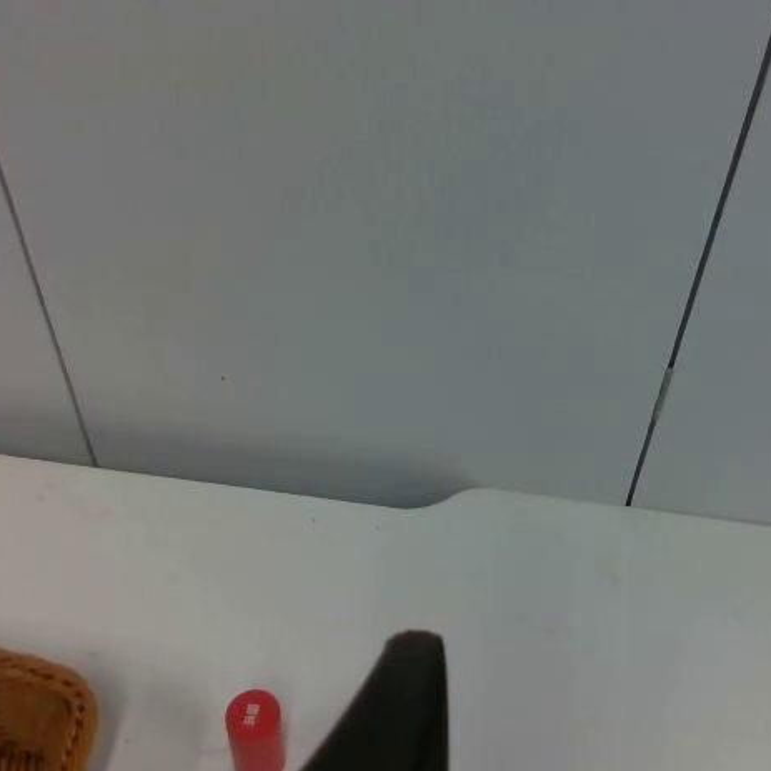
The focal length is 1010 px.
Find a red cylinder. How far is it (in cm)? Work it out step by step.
Position in the image: (253, 735)
Endpoints: (228, 740), (283, 735)
Size in pixels = √((283 − 228)² + (740 − 735)²) = 55 px
Real size ≈ 2.9 cm
Distance from the camera = focal length × real size ÷ size in pixels = 1010 × 2.9 ÷ 55 = 53.3 cm
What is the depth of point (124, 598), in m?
0.66
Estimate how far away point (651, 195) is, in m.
0.54
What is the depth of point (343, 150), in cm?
54.3
